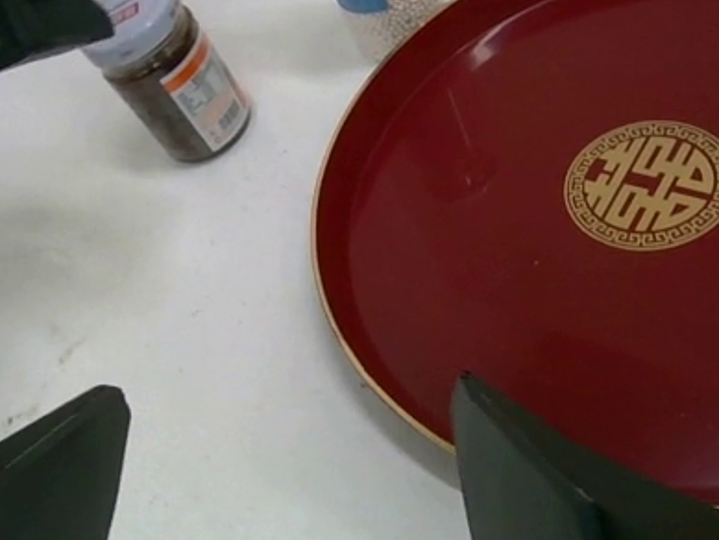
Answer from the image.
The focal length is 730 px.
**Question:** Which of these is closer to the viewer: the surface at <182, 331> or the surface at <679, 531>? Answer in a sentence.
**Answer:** Looking at the surface at <182, 331> and the surface at <679, 531>, what sits nearer the lens is the surface at <679, 531>.

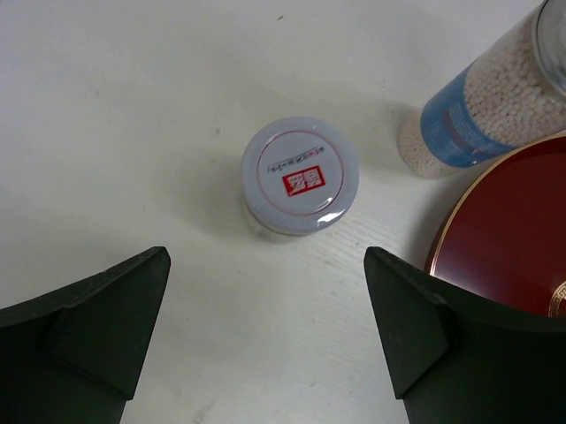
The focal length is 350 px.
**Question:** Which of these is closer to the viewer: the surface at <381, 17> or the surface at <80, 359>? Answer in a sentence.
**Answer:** Looking at the surface at <381, 17> and the surface at <80, 359>, what sits nearer the lens is the surface at <80, 359>.

